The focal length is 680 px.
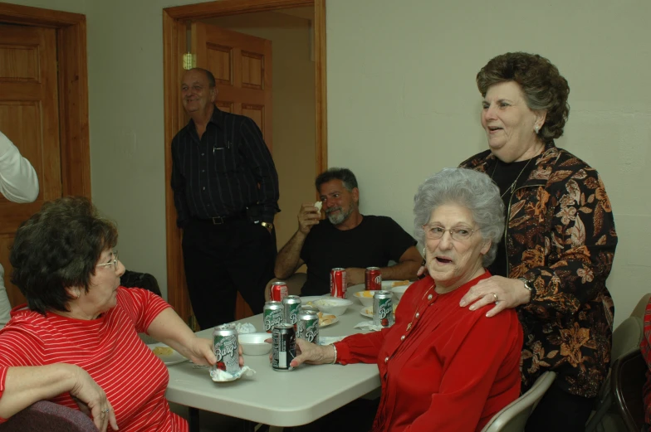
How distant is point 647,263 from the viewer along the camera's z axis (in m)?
2.91

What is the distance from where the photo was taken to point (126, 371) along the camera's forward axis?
1.62m

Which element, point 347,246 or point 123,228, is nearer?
point 347,246

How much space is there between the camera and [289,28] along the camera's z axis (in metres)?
5.60

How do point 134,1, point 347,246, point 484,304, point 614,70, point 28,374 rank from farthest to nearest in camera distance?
point 134,1 → point 347,246 → point 614,70 → point 484,304 → point 28,374

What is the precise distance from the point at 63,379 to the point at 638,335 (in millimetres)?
1818

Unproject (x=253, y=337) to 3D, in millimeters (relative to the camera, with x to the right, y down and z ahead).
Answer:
(-219, 370, 2088)

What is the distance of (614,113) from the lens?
9.68ft

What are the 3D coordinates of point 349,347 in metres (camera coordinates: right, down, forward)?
(0.07, 0.37, 1.94)

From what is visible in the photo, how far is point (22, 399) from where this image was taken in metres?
1.27

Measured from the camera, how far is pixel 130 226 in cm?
467

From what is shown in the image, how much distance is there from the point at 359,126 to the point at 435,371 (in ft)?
7.19

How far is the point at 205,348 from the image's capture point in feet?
5.86

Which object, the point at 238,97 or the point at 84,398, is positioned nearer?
the point at 84,398

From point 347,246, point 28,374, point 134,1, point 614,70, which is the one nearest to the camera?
point 28,374

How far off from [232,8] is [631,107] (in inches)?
89.8

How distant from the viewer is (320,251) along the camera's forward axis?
3553 millimetres

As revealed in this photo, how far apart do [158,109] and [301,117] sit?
1579 mm

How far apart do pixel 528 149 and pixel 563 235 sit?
0.35 meters

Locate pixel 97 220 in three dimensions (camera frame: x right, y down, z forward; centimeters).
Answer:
(-53, 1, 160)

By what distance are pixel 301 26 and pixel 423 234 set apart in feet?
13.8

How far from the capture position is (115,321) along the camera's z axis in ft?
5.54
